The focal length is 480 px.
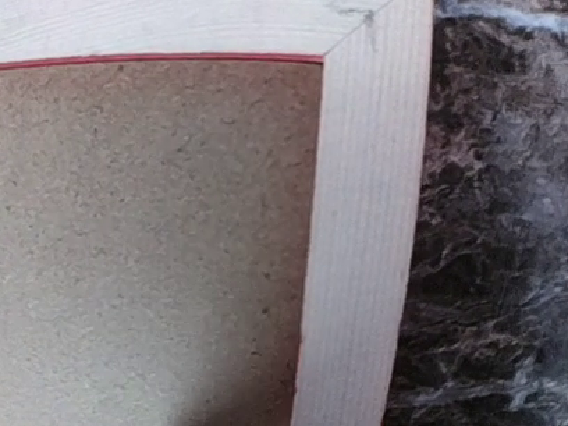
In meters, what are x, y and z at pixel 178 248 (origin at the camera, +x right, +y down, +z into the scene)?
(-0.022, 0.007, 0.097)

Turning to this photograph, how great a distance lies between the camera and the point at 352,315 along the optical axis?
86 mm

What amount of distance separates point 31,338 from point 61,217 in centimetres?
3.4

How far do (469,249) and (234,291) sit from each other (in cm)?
4.8

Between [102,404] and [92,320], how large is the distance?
0.022m

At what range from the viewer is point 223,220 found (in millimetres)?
95

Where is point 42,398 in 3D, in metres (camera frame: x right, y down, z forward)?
(-0.064, 0.048, 0.108)

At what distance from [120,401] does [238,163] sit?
64 mm

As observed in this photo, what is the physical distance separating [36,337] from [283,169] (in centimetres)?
7.4

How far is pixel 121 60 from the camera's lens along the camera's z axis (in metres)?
0.092

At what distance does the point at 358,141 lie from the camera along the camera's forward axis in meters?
0.082

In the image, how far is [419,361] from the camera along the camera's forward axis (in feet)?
0.303

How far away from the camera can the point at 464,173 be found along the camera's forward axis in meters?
0.086

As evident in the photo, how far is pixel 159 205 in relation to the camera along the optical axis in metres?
0.097

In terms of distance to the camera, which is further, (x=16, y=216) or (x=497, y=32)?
(x=16, y=216)

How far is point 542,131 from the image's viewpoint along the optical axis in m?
0.082

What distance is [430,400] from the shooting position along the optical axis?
93 mm

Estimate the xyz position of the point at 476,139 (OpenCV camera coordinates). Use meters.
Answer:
(0.036, -0.014, 0.085)

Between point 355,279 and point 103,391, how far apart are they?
6.7 centimetres
